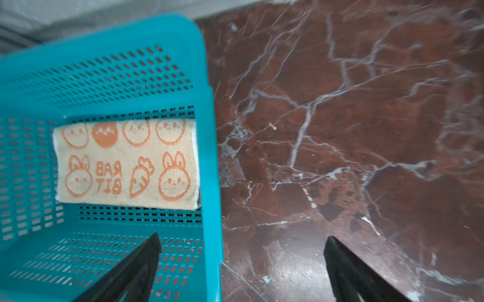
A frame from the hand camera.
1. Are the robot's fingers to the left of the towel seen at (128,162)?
No
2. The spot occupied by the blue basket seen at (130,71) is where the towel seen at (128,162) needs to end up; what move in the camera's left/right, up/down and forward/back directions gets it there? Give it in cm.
4.0 right, 10.5 up and 5.8 back
